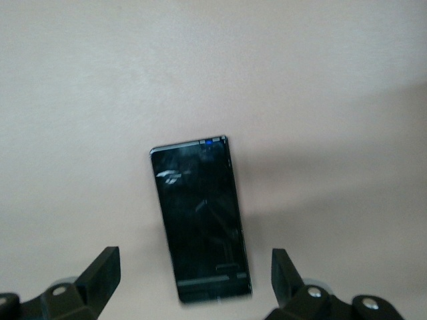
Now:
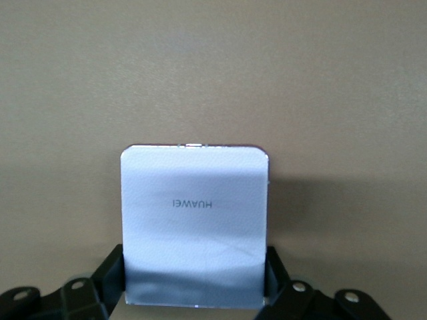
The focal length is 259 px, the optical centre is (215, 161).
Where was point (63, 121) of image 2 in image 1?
[83, 169]
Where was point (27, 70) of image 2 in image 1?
[52, 143]
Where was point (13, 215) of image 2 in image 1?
[67, 234]
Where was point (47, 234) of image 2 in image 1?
[92, 241]
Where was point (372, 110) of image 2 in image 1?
[272, 119]
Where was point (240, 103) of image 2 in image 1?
[191, 133]
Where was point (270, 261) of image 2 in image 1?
on the gripper
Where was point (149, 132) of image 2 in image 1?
[140, 164]
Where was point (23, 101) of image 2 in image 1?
[55, 163]
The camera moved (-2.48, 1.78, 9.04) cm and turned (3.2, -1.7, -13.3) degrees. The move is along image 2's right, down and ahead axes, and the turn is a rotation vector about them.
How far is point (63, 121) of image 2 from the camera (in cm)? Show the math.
Same point in image 1: (83, 169)
Lens distortion: small
With the camera's turn undone = (83, 169) rotated by (-3.2, 1.7, 13.3) degrees = (92, 154)
Disparity in y = 154 - 121 = 33 px
Pixels from centre = 154 - 161 = -7 px
Depth = (focal length * move down - pixels from centre * move ahead) / disparity = (259 * 1.78 - (-7) * 9.04) / 33 = (461.02 - (-63.28)) / 33 = 524.3 / 33 = 15.9 cm
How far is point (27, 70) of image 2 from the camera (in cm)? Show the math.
Same point in image 1: (52, 143)
Lens distortion: small
With the camera's turn undone = (52, 143) rotated by (-3.2, 1.7, 13.3) degrees = (70, 122)
Disparity in y = 122 - 70 = 52 px
Pixels from centre = 122 - 161 = -39 px
Depth = (focal length * move down - pixels from centre * move ahead) / disparity = (259 * 1.78 - (-39) * 9.04) / 52 = (461.02 - (-352.56)) / 52 = 813.58 / 52 = 15.6 cm
